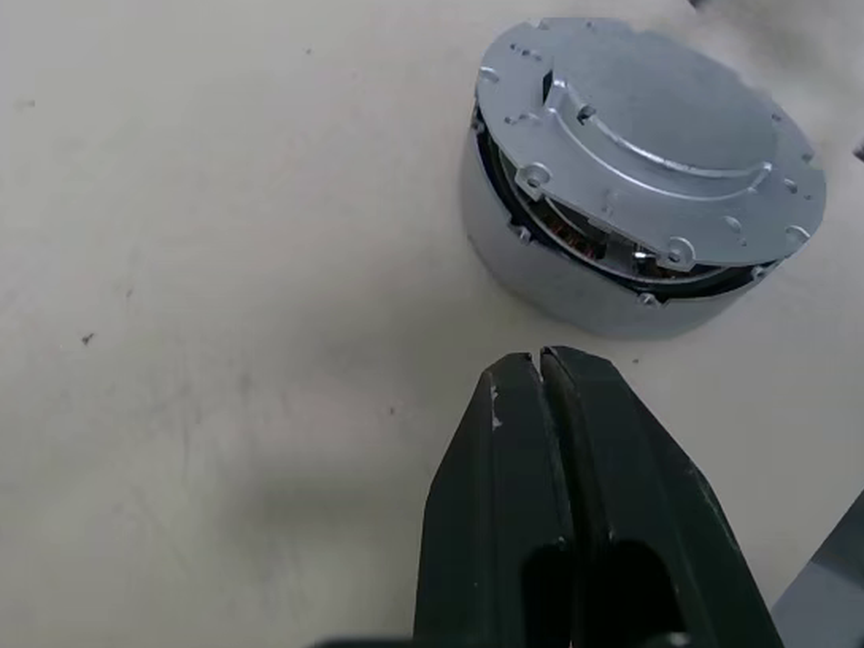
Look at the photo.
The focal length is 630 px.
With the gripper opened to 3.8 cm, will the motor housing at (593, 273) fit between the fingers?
no

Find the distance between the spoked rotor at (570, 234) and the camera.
about 14.1 cm

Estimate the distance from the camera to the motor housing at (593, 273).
about 14.3 cm

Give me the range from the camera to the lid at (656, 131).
about 13.7 cm

